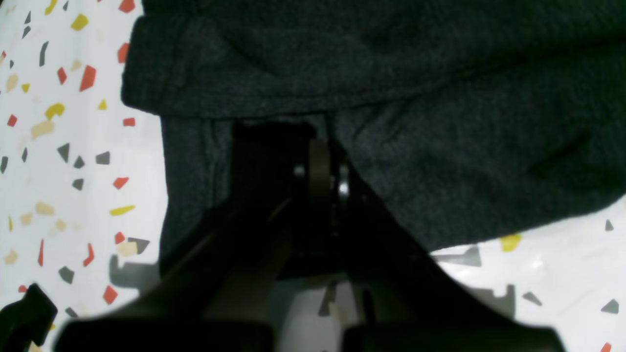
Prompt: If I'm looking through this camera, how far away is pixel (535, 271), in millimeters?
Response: 104 mm

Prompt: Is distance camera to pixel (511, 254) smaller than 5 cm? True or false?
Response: false

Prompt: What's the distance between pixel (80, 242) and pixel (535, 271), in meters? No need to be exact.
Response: 0.23 m

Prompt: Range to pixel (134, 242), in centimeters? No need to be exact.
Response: 14 cm

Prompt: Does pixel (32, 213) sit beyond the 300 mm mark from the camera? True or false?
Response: false

